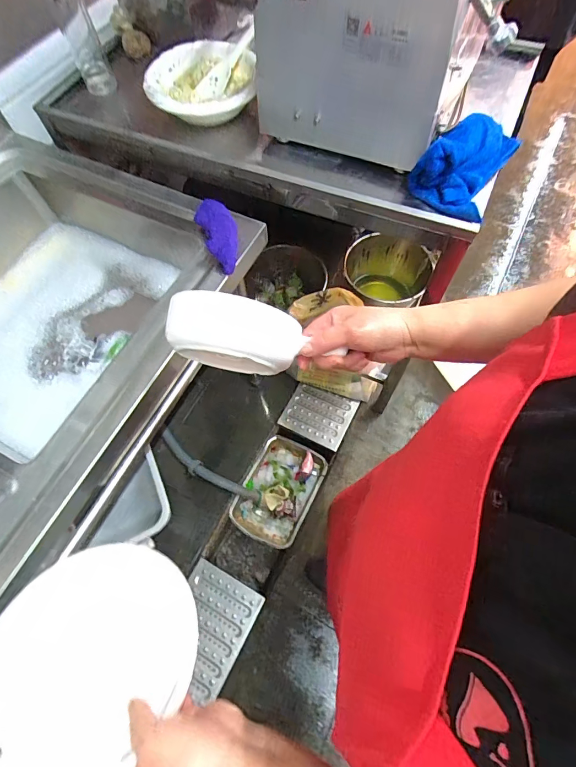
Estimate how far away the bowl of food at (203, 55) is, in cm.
78.1
